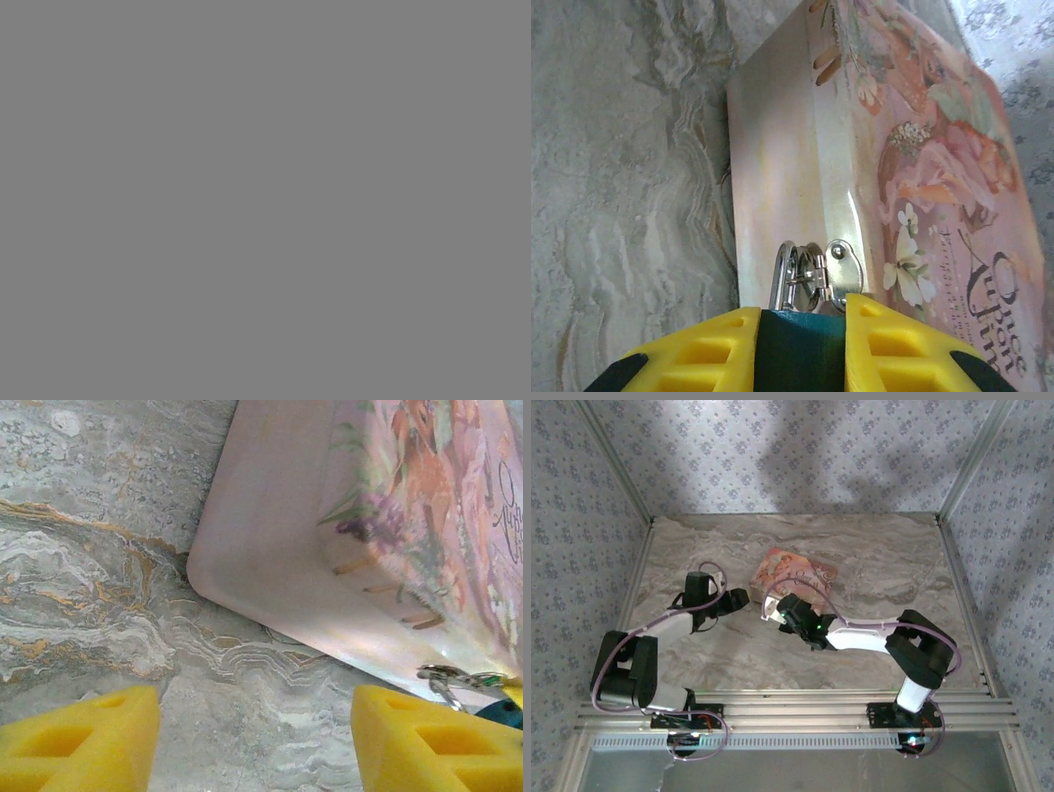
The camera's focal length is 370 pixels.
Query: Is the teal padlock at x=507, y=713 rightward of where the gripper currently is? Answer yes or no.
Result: yes
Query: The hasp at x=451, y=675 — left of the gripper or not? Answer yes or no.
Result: no
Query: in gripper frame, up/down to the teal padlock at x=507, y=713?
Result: down 5.5 centimetres
